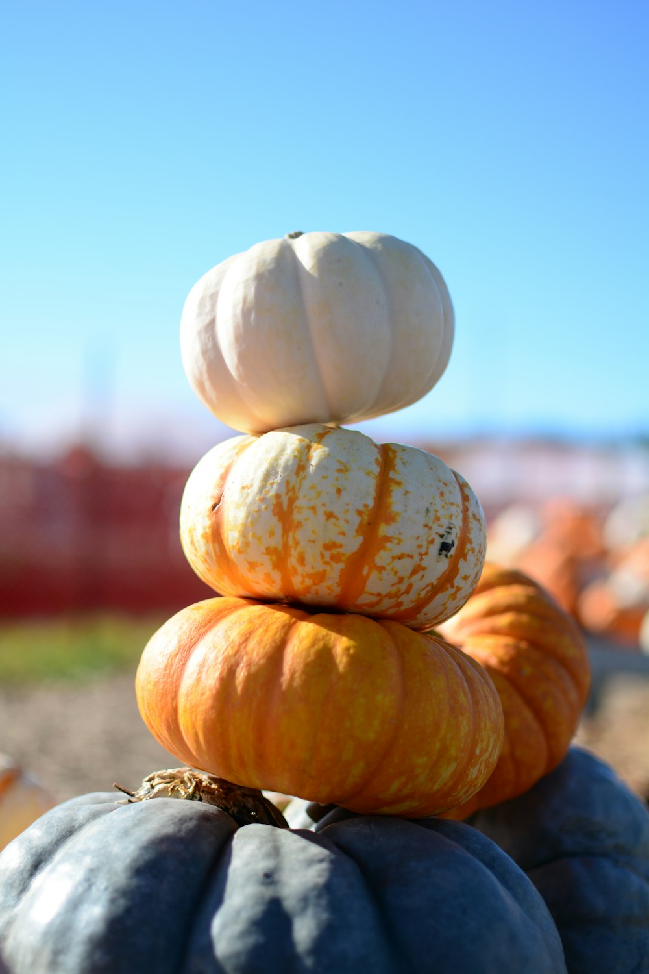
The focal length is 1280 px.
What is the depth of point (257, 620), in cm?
35.0
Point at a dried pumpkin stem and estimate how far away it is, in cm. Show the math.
Location: (210, 795)
Opposite edges: (113, 785), (284, 818)
Apparent span = √((284 - 113)² + (818 - 785)²) = 174 px
Real span ≈ 4.9 cm
Depth = focal length · real span / apparent span = 1280 · 4.9 / 174 = 36.0 cm
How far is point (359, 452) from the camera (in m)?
0.358
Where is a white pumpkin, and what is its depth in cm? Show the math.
Location: (335, 524)
Opposite edges: (183, 498), (483, 550)
Apparent span = √((483 - 183)² + (550 - 498)²) = 304 px
Real span ≈ 8.6 cm
Depth = focal length · real span / apparent span = 1280 · 8.6 / 304 = 36.2 cm
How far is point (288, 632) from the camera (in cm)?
34.4
